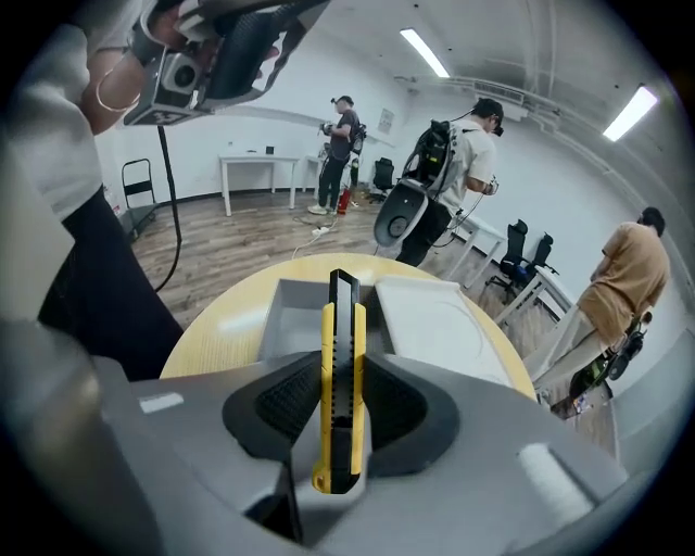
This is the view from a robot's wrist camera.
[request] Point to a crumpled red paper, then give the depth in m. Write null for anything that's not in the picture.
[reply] null
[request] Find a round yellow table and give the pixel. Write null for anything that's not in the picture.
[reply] [212, 331]
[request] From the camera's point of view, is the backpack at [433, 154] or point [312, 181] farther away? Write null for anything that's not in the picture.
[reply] point [312, 181]
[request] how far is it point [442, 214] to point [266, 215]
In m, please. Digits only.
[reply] 2.1
